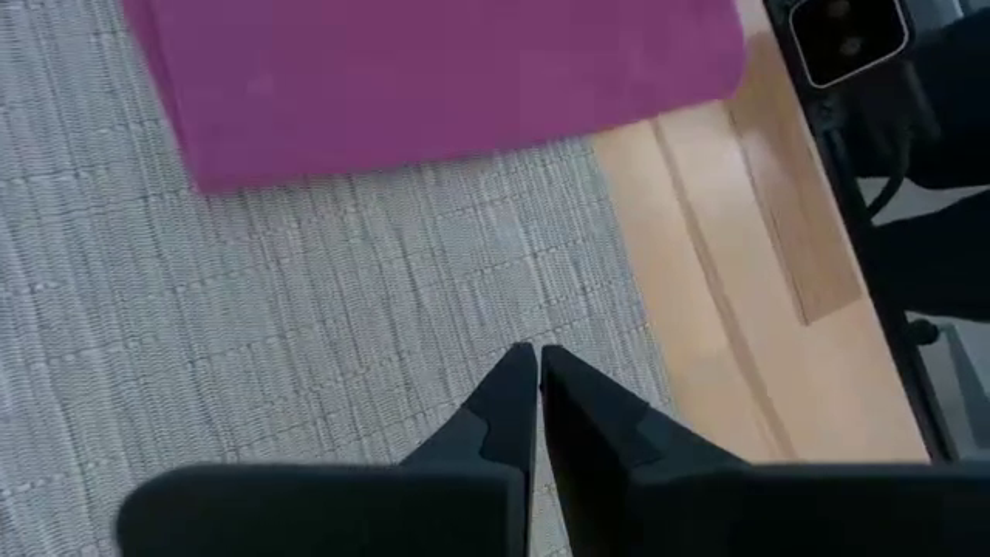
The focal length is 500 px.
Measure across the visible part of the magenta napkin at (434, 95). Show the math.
Real size ≈ 23.4 cm
Opposite edges: (161, 95), (723, 95)
Size in the image = 723 − 161 = 562 px
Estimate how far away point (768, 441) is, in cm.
22.6
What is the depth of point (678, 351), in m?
0.22
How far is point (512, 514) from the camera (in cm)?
3.5
